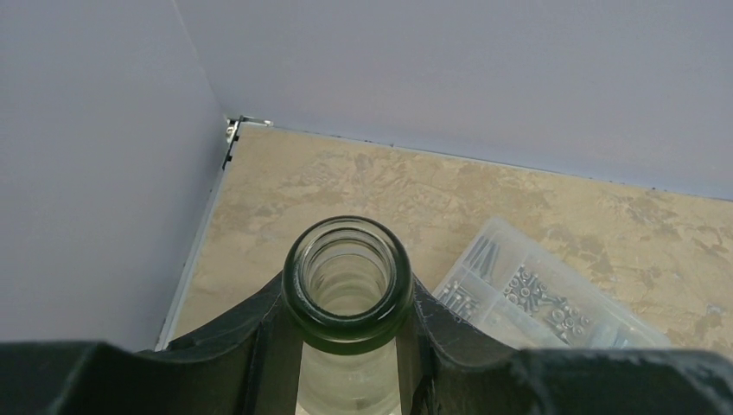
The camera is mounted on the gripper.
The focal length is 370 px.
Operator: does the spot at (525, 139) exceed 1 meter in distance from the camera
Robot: No
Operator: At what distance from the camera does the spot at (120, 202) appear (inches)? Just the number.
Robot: 11.6
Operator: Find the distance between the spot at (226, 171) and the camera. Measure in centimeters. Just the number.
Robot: 43.5
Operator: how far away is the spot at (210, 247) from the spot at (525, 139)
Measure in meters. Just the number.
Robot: 0.369
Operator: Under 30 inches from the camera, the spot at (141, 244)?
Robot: Yes
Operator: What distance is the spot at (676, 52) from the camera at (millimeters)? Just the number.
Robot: 306
